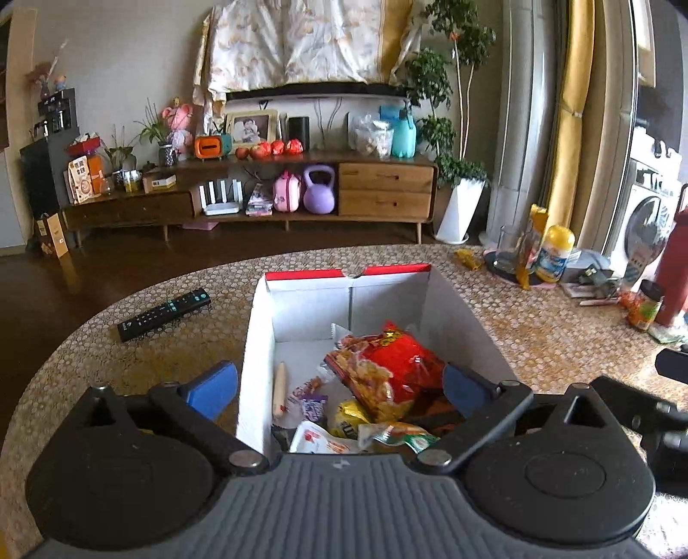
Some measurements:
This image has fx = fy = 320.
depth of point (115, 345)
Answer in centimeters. 38.8 cm
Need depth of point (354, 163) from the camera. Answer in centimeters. 152.1 cm
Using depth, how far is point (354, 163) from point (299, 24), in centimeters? 85.6 cm
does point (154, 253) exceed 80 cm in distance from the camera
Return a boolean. true
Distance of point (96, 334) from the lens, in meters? 0.403 m
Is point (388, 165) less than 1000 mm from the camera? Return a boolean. false
